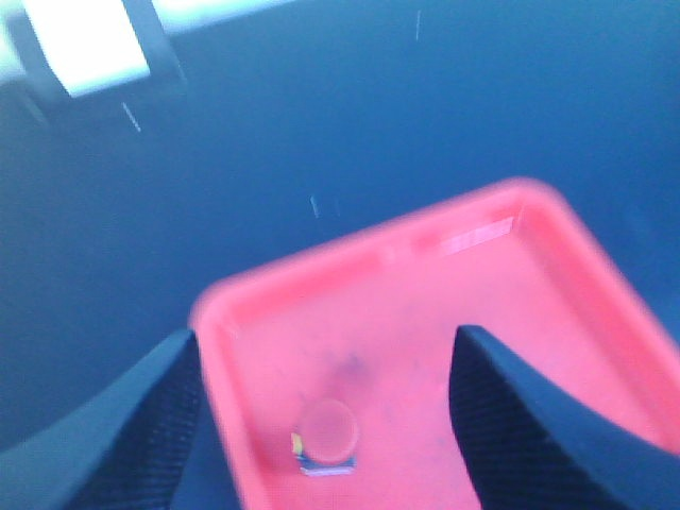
Query: At what distance from the camera does the red-capped switch seen at (327,436) appear?
A: 20.6 centimeters B: 32.7 centimeters C: 51.9 centimeters
Result: B
Query: Up or down from the gripper's aim in the wrist cam: how far to the red-capped switch seen at (327,436)?
A: down: 16.6 centimeters B: up: 16.6 centimeters
Result: A
